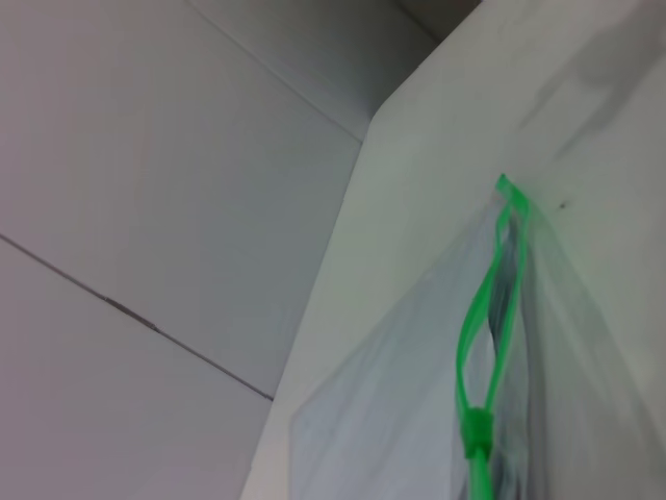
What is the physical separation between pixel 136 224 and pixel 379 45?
0.523 m

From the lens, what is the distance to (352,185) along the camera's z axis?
2.458 feet

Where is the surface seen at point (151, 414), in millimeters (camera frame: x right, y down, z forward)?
(-138, 128, 506)

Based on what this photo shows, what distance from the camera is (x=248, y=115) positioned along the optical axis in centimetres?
70.0

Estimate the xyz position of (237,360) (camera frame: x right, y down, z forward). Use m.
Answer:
(-0.079, 0.097, 0.570)

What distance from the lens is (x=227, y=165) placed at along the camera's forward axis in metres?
0.653

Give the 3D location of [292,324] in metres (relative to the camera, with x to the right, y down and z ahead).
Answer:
(-0.033, 0.071, 0.628)

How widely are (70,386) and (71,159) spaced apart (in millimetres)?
193

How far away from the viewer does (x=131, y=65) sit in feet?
2.036

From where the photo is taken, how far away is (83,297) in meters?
0.507

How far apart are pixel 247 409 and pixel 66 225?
0.713 feet

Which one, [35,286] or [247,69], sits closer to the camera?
[35,286]

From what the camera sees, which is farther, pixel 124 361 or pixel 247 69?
pixel 247 69

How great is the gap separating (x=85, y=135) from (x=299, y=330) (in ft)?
0.871

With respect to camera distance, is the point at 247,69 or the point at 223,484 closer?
the point at 223,484

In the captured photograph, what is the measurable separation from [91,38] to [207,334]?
0.300 metres

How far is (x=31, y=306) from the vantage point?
480mm

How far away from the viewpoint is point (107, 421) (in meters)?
0.484

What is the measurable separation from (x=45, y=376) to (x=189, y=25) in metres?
0.408

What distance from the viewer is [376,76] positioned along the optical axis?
892mm

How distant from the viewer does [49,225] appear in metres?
0.510
